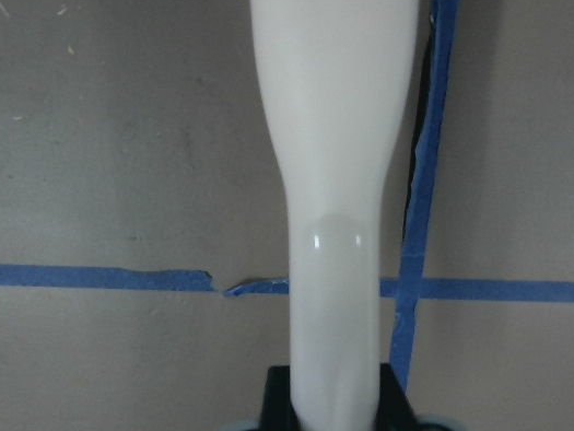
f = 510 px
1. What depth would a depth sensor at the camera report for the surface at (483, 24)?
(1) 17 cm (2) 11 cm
1
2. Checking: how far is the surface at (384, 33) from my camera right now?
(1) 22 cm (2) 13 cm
2
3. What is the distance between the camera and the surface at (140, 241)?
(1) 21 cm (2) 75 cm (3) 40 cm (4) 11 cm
1
